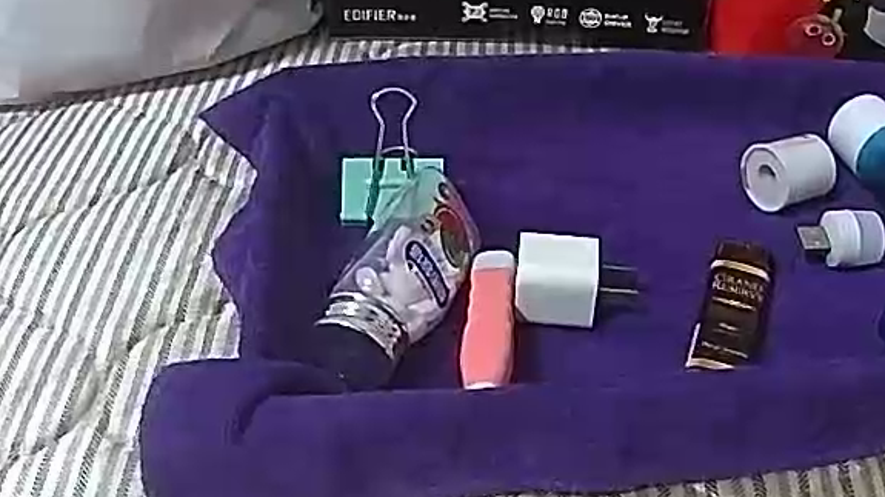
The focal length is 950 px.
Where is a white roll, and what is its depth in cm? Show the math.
Position in the image: (785, 171)
Edge pixels: (740, 183), (836, 164)
Size in the image = sqrt((836 - 740)^2 + (183 - 164)^2) = 98 px
True size ≈ 4.3 cm
Depth = focal length * true size / size in the image = 950 * 4.3 / 98 = 41.7 cm
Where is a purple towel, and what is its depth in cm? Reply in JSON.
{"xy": [651, 437], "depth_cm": 28.3}
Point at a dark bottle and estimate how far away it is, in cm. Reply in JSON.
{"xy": [731, 306], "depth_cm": 33.7}
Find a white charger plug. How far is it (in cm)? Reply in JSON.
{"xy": [567, 279], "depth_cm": 32.2}
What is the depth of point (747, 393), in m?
0.281
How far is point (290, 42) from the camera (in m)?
0.488
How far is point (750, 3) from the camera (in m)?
0.473
